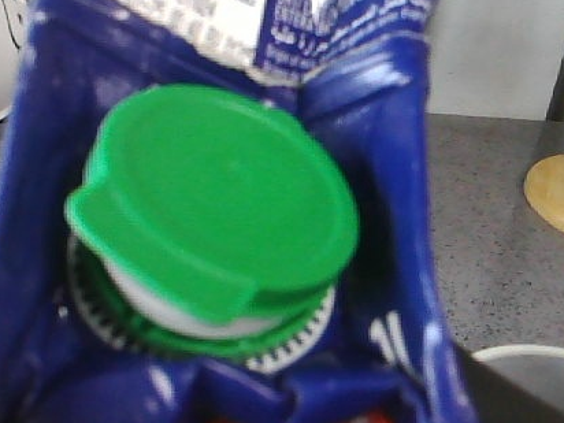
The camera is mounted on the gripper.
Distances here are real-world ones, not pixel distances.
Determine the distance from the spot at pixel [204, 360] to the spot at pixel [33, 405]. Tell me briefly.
Close to 1.7 cm.
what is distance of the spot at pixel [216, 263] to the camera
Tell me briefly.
Roughly 6.6 cm.
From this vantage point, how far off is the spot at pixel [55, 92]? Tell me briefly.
About 7.1 cm from the camera.
